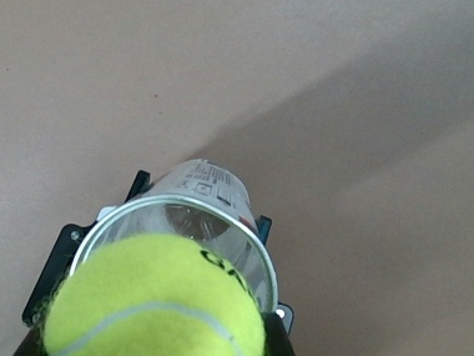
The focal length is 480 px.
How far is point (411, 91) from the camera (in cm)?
34.8
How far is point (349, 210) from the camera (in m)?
0.366
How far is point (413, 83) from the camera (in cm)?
34.7
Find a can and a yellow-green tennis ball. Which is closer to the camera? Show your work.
Can: at (197, 201), depth ~ 17.2 cm
Yellow-green tennis ball: at (156, 336), depth ~ 11.4 cm
Comparison: 11.4 < 17.2
Answer: yellow-green tennis ball
